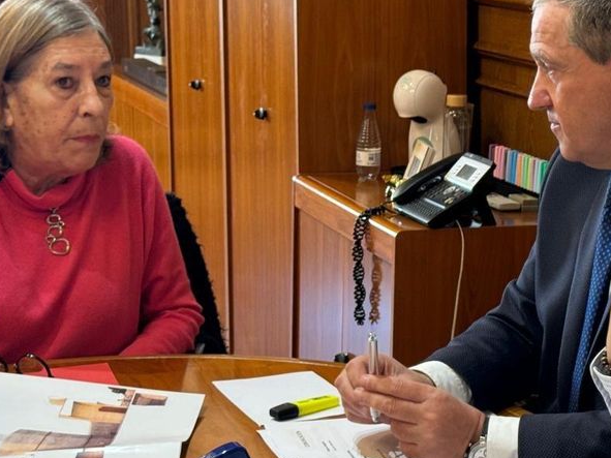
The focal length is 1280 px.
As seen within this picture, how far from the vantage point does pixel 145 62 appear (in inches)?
211

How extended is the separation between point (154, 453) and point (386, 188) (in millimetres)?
1549

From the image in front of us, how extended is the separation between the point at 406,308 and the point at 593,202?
36.2 inches

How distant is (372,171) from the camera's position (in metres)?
3.27

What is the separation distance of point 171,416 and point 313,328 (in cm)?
158

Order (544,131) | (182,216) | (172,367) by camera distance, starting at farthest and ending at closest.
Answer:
(544,131) → (182,216) → (172,367)

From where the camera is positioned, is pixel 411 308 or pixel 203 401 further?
pixel 411 308

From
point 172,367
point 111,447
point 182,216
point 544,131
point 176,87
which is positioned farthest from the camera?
point 176,87

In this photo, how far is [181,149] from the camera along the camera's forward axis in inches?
173

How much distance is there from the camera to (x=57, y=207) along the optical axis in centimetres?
233

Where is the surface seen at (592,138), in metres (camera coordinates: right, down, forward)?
(0.43, -0.14, 1.90)

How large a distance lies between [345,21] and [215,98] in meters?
0.82

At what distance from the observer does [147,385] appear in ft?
6.60

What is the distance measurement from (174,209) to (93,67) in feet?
1.12

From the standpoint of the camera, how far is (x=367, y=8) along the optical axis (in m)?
3.29

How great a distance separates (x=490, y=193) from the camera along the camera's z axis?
119 inches

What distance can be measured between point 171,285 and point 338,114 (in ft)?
3.48

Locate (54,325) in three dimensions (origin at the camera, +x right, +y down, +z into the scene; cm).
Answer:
(-44, 17, 229)

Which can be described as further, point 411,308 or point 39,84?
point 411,308

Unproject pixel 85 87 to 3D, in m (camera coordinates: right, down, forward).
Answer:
(-0.39, -0.25, 2.33)

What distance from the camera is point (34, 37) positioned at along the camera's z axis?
2.31m

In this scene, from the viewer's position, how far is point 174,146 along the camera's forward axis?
14.6 ft

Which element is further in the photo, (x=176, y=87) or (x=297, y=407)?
(x=176, y=87)
